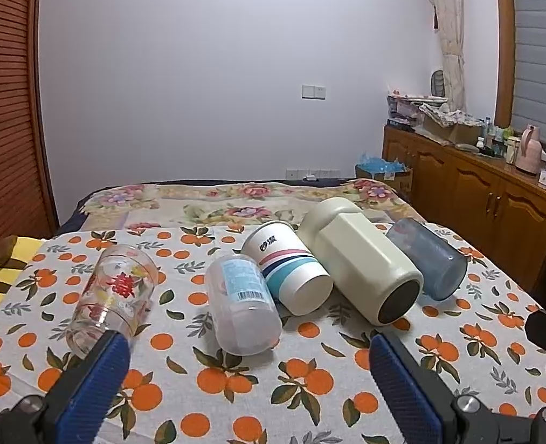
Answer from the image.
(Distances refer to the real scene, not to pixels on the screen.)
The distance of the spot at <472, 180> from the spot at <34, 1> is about 2150 millimetres.
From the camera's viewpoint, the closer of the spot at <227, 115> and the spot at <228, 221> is the spot at <228, 221>.
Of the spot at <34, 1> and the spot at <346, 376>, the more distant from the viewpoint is the spot at <34, 1>.
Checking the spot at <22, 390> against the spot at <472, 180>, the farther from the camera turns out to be the spot at <472, 180>.
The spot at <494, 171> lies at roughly 1371 millimetres from the camera.
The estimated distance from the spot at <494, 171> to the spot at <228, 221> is 1305 millimetres.
